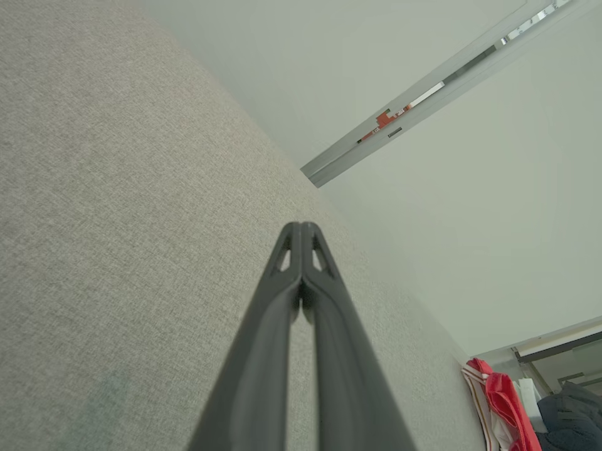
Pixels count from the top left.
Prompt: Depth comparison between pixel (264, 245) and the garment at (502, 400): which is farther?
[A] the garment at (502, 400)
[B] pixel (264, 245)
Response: [A] the garment at (502, 400)

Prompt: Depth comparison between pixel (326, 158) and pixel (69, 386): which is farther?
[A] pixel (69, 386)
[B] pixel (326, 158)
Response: [B] pixel (326, 158)

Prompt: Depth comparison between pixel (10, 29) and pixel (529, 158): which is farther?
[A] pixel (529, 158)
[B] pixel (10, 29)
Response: [A] pixel (529, 158)

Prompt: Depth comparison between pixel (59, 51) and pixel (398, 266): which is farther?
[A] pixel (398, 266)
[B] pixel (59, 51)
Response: [A] pixel (398, 266)

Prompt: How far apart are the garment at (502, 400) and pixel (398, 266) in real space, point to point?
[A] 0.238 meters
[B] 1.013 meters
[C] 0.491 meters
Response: [C] 0.491 meters

